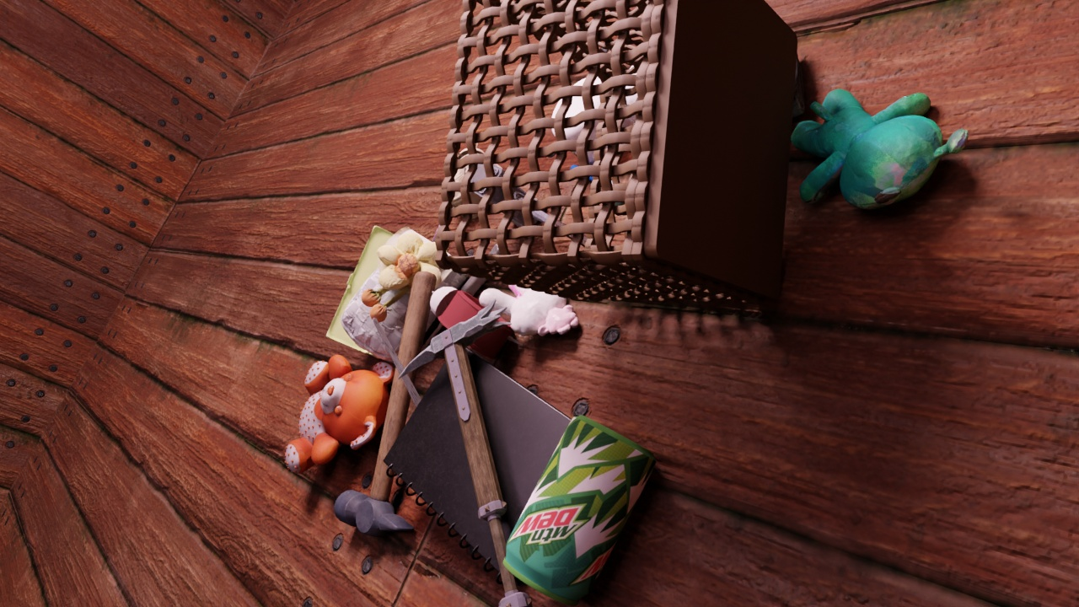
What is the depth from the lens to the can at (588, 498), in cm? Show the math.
Opposite edges: (618, 433), (535, 589)
Physical span parallel to the image plane ≈ 15.3 cm
Apparent span = √((618 − 535)² + (589 − 433)²) = 177 px
Focal length ≈ 770 px
Distance from the camera = focal length × physical span ÷ apparent span = 770 × 15.3 ÷ 177 = 66.6 cm
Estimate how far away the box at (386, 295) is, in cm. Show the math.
Opposite edges: (419, 233), (362, 352)
Physical span parallel to the image plane ≈ 19.3 cm
Apparent span = √((419 − 362)² + (352 − 233)²) = 132 px
Distance from the camera = focal length × physical span ÷ apparent span = 770 × 19.3 ÷ 132 = 112.6 cm
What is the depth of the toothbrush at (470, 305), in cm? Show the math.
Opposite edges: (440, 285), (507, 340)
Physical span parallel to the image plane ≈ 11.5 cm
Apparent span = √((507 − 440)² + (340 − 285)²) = 87 px
Distance from the camera = focal length × physical span ÷ apparent span = 770 × 11.5 ÷ 87 = 101.8 cm
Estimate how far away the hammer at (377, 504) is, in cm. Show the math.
Opposite edges: (417, 273), (394, 531)
Physical span parallel to the image plane ≈ 31.4 cm
Apparent span = √((417 − 394)² + (531 − 273)²) = 259 px
Distance from the camera = focal length × physical span ÷ apparent span = 770 × 31.4 ÷ 259 = 93.4 cm
